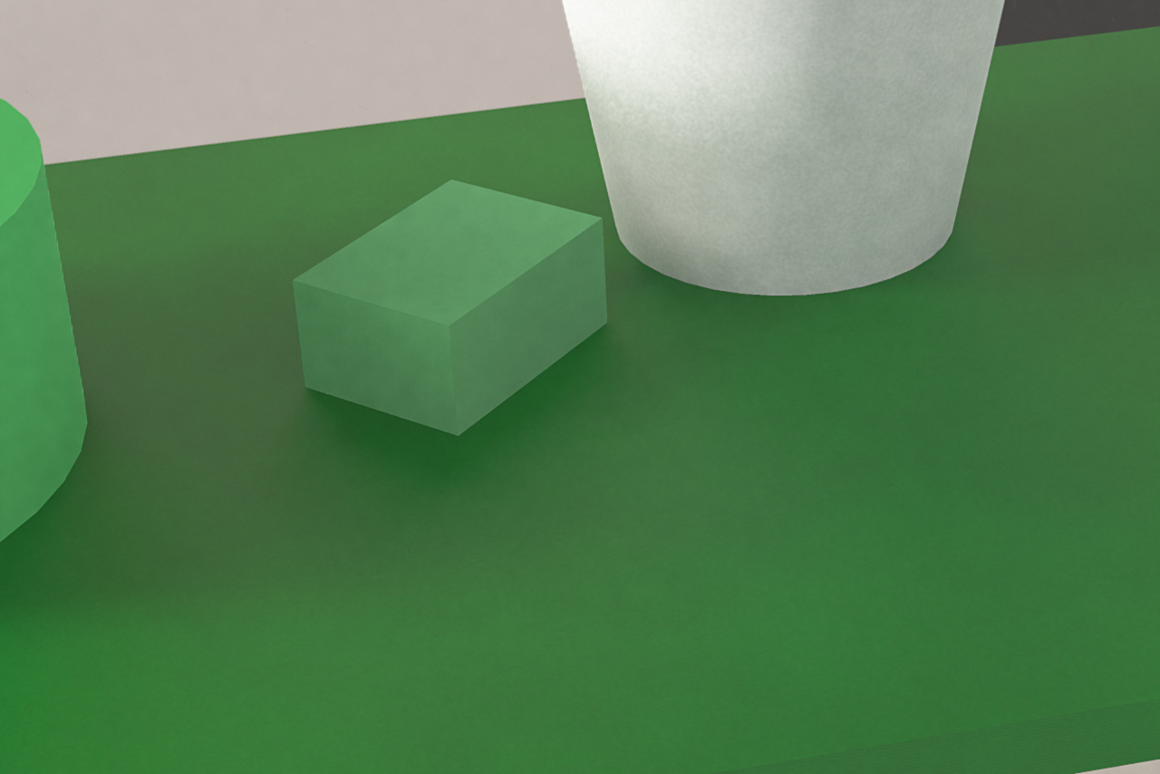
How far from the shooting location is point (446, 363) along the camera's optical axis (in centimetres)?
39.1

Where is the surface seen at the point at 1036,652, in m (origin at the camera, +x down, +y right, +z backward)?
(0.037, 0.064, -0.339)

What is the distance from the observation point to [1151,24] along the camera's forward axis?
802mm

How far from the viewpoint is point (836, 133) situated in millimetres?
412

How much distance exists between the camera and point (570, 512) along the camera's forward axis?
1.232ft

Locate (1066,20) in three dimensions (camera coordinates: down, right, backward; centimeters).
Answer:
(-12.7, 16.9, -84.4)

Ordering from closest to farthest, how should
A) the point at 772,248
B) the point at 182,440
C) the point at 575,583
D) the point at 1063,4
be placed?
the point at 575,583, the point at 182,440, the point at 772,248, the point at 1063,4

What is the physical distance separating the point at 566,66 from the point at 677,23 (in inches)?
104.75

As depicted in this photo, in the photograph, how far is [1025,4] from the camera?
865 mm

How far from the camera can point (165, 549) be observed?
1.220ft

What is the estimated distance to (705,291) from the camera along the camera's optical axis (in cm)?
43.7

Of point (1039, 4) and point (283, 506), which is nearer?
point (283, 506)

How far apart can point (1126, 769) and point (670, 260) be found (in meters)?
0.344

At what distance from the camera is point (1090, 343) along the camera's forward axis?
1.357ft

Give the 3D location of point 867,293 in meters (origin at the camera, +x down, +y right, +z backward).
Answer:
(-0.017, 0.051, -0.433)

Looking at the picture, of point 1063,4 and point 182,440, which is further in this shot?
point 1063,4

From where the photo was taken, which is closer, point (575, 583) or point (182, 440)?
point (575, 583)

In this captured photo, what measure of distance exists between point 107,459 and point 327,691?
7.7 cm

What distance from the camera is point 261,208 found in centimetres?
47.5

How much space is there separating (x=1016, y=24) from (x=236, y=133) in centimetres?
212.4

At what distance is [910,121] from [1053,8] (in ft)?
1.495

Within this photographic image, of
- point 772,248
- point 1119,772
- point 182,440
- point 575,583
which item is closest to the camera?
point 575,583

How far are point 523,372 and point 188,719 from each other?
99 millimetres
